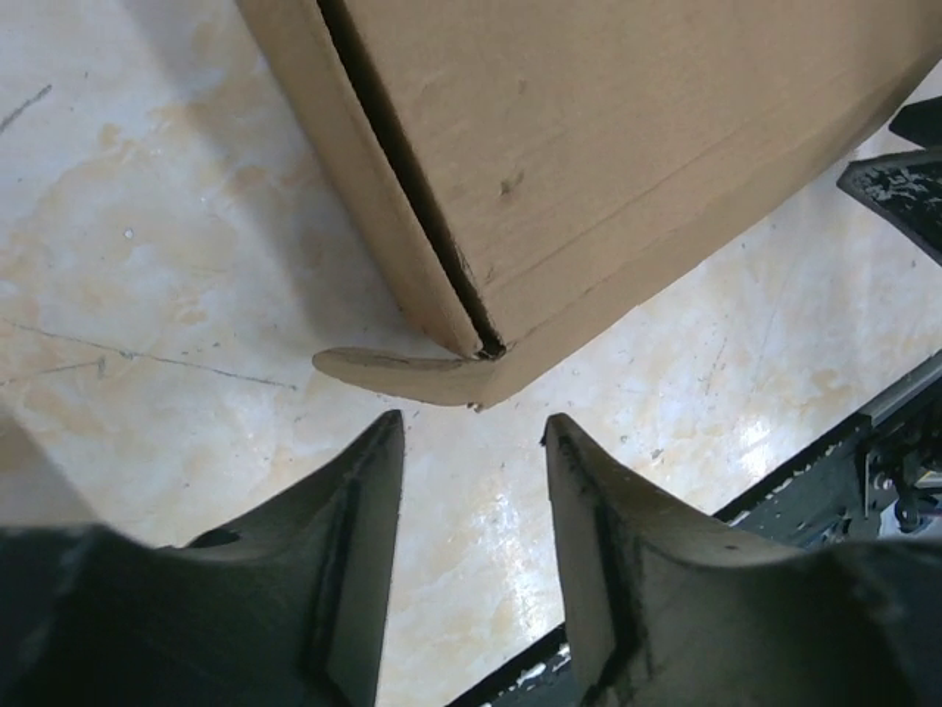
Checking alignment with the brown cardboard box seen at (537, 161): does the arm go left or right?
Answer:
right
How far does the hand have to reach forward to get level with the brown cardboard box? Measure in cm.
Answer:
4.8
